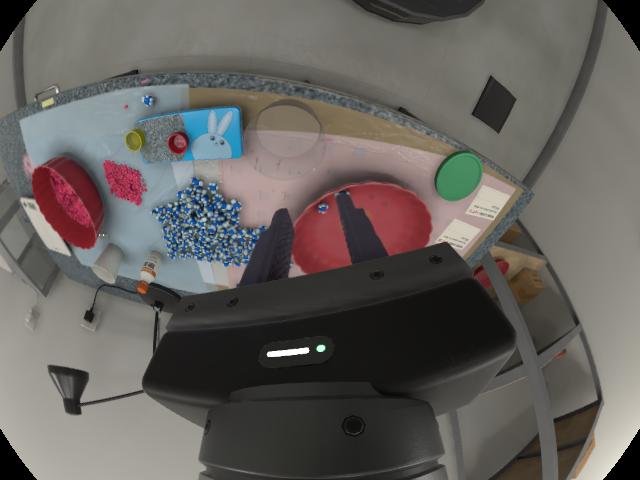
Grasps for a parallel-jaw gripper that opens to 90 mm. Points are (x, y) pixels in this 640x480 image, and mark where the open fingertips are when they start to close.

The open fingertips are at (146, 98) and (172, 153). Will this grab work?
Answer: No

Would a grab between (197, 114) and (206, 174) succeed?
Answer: No

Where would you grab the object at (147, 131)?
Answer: [[178, 102], [188, 163]]

